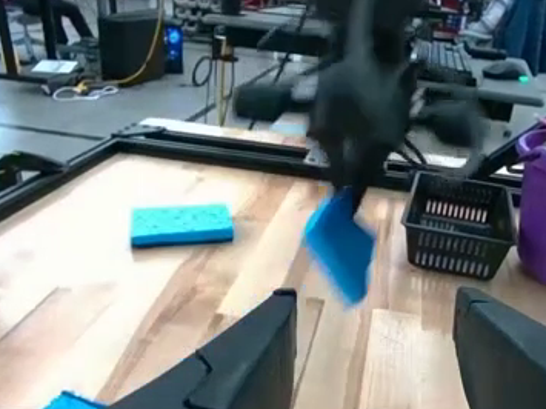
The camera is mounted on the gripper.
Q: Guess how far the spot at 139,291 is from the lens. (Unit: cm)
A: The camera is 45.8 cm from the spot at 139,291.
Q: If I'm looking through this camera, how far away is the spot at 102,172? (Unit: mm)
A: Approximately 701 mm.
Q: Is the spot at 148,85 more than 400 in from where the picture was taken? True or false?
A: False.
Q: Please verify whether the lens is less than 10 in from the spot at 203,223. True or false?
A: False.
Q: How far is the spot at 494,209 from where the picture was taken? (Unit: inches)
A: Roughly 22.7 in.
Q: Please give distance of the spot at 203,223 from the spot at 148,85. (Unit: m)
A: About 4.362 m, straight-line.
